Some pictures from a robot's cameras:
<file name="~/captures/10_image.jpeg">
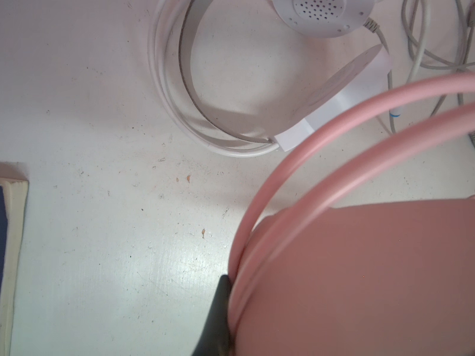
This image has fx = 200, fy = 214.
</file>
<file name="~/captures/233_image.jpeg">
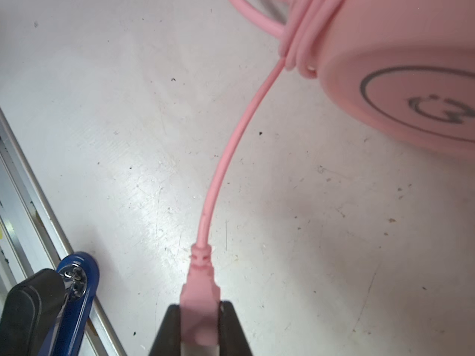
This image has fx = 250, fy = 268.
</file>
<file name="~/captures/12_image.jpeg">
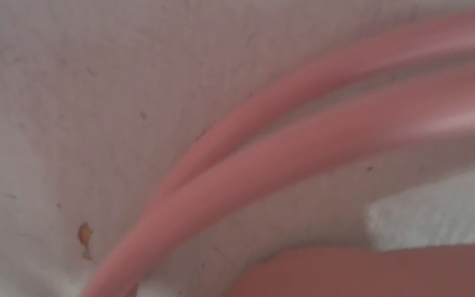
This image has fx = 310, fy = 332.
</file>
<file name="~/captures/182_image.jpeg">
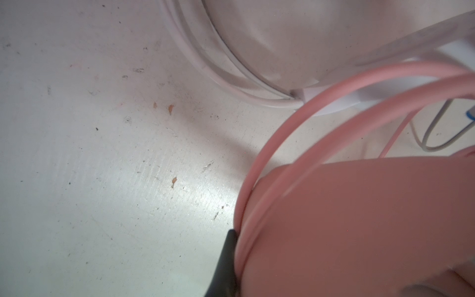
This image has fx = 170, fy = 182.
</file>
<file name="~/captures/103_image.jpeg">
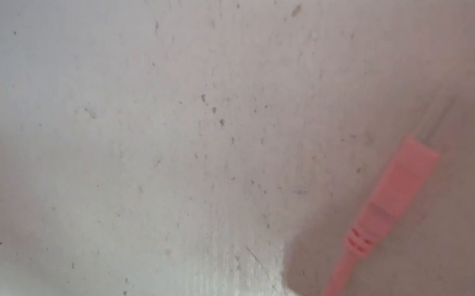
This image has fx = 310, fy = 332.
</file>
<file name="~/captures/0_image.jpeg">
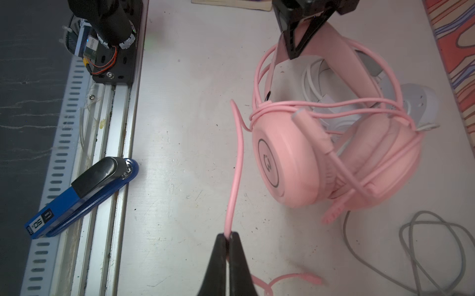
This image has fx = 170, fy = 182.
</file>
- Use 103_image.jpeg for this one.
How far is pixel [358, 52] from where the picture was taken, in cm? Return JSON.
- {"answer_cm": 8.9}
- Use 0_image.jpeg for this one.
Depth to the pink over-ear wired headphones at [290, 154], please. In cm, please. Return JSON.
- {"answer_cm": 13.8}
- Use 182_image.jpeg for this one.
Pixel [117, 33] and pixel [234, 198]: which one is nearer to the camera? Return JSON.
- {"answer": "pixel [117, 33]"}
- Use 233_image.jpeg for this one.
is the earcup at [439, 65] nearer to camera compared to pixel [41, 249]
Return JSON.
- {"answer": true}
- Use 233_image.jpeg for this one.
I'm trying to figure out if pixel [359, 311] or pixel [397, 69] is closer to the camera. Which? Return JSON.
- {"answer": "pixel [397, 69]"}
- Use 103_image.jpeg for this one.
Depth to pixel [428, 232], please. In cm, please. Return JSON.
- {"answer_cm": 8.5}
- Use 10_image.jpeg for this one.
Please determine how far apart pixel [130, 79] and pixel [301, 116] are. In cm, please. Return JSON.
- {"answer_cm": 18.3}
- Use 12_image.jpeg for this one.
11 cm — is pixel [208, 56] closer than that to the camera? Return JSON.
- {"answer": true}
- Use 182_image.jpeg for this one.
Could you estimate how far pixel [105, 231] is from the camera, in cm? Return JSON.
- {"answer_cm": 15.6}
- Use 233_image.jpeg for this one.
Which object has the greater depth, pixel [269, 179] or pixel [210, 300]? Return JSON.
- {"answer": "pixel [269, 179]"}
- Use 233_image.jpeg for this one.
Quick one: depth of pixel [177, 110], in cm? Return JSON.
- {"answer_cm": 20.3}
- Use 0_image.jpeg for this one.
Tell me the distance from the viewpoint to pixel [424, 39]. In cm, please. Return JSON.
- {"answer_cm": 41.8}
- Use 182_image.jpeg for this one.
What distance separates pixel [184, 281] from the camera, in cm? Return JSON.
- {"answer_cm": 19.0}
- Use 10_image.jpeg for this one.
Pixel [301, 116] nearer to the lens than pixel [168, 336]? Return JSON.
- {"answer": true}
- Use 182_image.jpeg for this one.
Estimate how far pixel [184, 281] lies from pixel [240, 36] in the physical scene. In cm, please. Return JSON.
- {"answer_cm": 24.6}
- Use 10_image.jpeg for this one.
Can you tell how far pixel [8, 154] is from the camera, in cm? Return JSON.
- {"answer_cm": 18.6}
